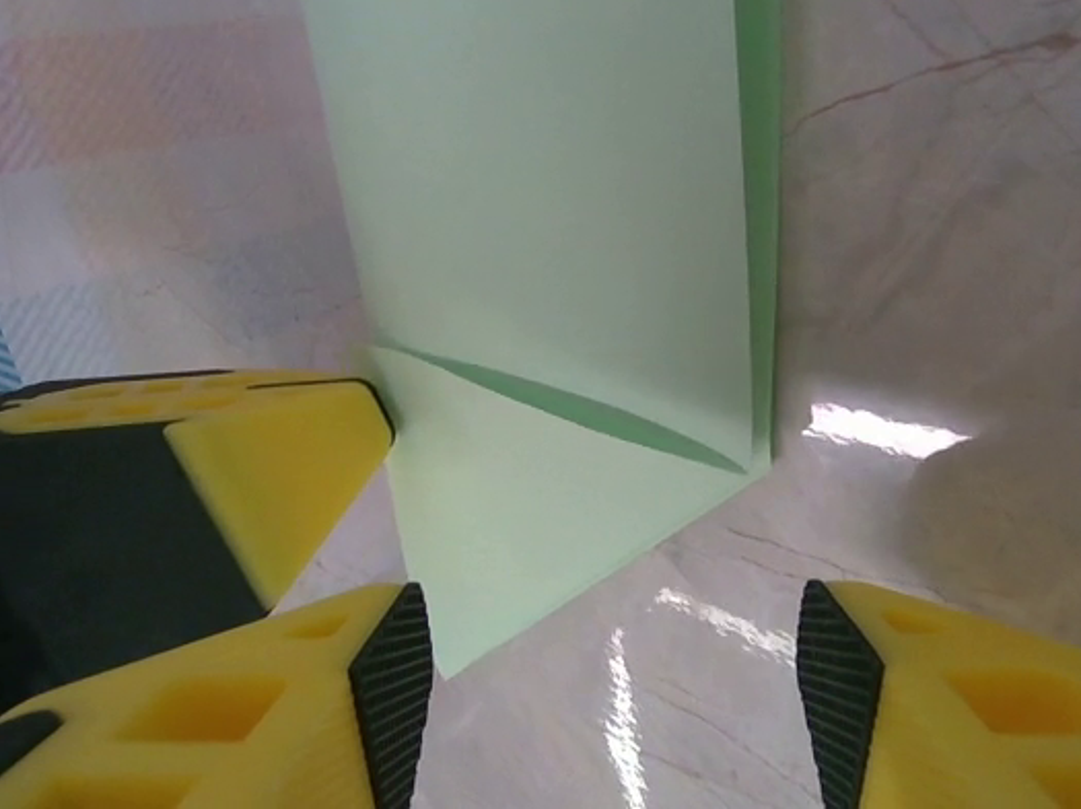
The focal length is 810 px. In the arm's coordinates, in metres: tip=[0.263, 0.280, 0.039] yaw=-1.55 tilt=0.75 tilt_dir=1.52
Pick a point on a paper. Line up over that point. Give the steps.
Paper: pixel (556, 171)
Where the gripper would land: (752, 510)
Error right in the picture: about -0.036 m
Error up in the picture: about 0.042 m
Picture right, in the arm's axes = (cos(yaw), sin(yaw)) = (cos(-1.55), sin(-1.55)) = (0.021, -1.000)
Picture up, in the arm's axes = (-sin(yaw), cos(yaw)) = (1.000, 0.021)
Move = error right * picture right + error up * picture up = -0.036 * (0.021, -1.000) + 0.042 * (1.000, 0.021) = (0.041, 0.037) m
New position = tip + move = (0.263, 0.280) + (0.041, 0.037) = (0.304, 0.317) m
Length of the move = sqrt(0.041^2 + 0.037^2) = 0.055 m
Already lined up (within 0.02 m)? 0.055 >= 0.02, so no
